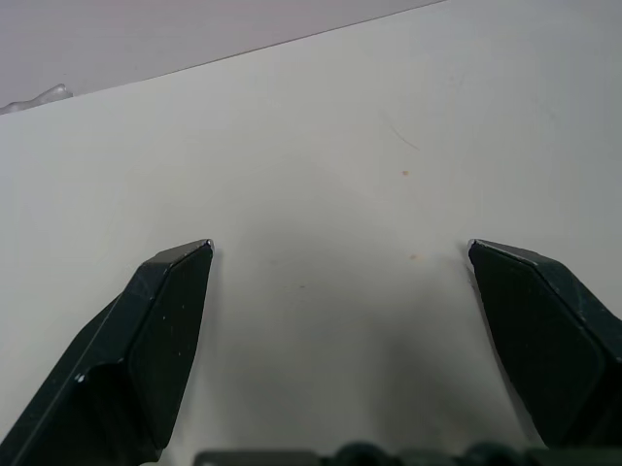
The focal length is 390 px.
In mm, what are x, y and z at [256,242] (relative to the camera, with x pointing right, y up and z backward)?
(-16, -2, -115)

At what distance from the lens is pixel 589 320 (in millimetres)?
62

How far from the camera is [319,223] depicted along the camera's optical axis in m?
0.119

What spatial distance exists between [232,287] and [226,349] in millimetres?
18

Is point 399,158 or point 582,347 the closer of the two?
point 582,347

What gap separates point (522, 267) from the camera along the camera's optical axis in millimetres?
76

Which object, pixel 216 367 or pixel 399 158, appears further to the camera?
pixel 399 158

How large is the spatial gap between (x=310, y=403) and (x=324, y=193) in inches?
2.59

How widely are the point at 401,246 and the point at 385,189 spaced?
2.3cm

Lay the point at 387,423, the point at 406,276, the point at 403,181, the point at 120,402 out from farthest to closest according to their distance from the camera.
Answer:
the point at 403,181 → the point at 406,276 → the point at 387,423 → the point at 120,402

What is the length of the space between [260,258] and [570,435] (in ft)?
0.263

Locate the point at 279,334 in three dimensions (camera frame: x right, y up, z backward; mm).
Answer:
(-8, -25, -97)

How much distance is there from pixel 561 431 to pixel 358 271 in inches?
2.24

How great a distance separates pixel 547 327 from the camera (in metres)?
0.069

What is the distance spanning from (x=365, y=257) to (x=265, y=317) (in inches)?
1.30

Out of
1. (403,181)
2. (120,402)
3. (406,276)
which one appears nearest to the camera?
(120,402)

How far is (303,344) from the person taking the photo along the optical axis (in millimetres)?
95

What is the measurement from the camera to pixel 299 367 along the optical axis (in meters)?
0.092

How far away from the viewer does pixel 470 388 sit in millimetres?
88

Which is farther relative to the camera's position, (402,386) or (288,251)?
(288,251)

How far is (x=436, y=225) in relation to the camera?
0.117 m

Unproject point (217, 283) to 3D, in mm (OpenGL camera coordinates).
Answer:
(-26, -14, -107)

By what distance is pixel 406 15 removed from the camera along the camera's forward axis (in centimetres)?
22.2
